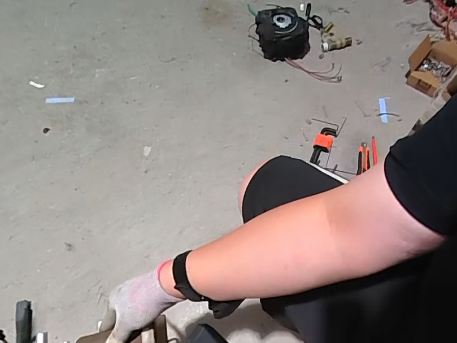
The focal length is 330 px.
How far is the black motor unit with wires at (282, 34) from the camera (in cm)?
118.0
